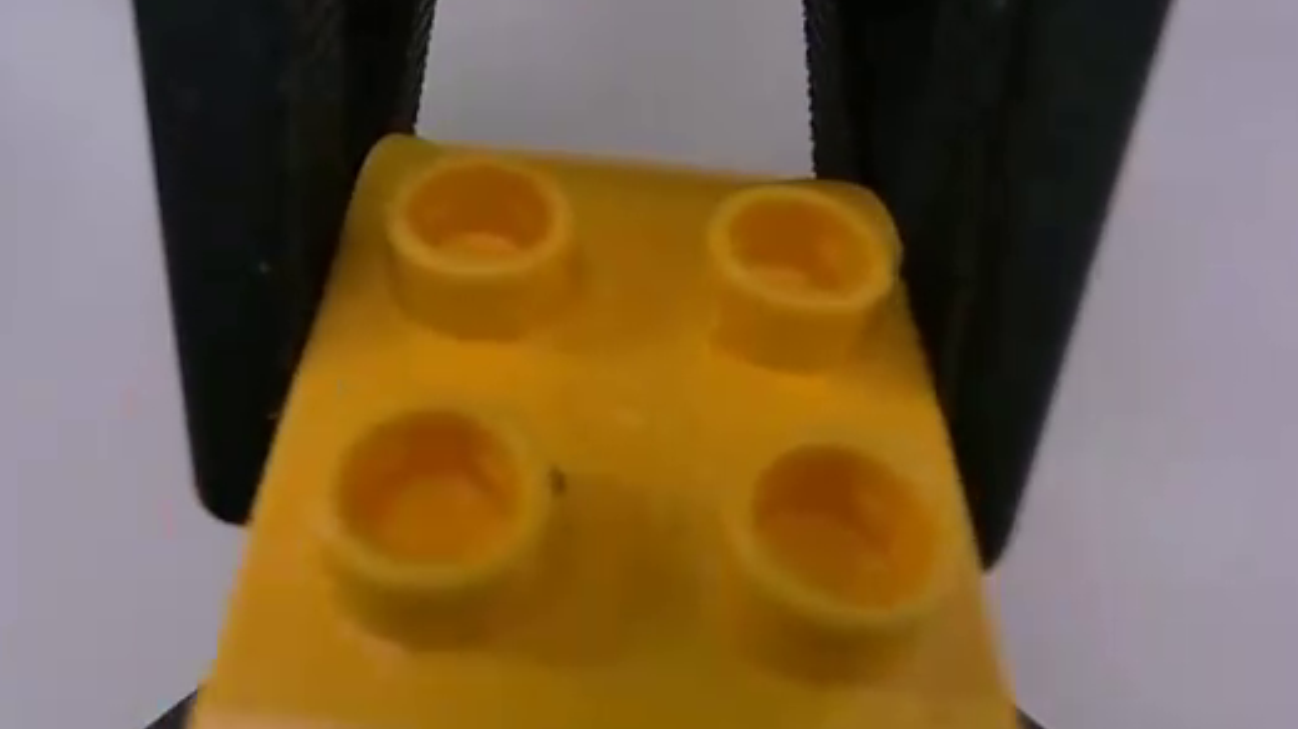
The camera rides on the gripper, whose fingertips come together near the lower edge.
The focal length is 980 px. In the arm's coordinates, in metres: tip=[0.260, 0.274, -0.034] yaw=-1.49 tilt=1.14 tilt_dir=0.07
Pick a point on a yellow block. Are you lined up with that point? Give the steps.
Yellow block: pixel (607, 645)
Going straight down, the gripper lands at: (586, 710)
Offset right in the picture ≈ 0.001 m
Offset up in the picture ≈ -0.015 m (measured parallel to the ground, though from here the point appears above the landing spot)
Picture right, in the arm's axes = (cos(yaw), sin(yaw)) = (cos(-1.49), sin(-1.49)) = (0.081, -0.997)
Picture up, in the arm's axes = (-sin(yaw), cos(yaw)) = (0.997, 0.081)
Move = offset right · picture right + offset up · picture up = 0.001 · (0.081, -0.997) + (-0.015) · (0.997, 0.081) = (-0.015, -0.002) m
New position = tip + move = (0.260, 0.274) + (-0.015, -0.002) = (0.245, 0.272) m
Distance to move = √((-0.015)² + (-0.002)²) = 0.015 m
Lined up (within 0.02 m)? 0.015 < 0.02, so yes
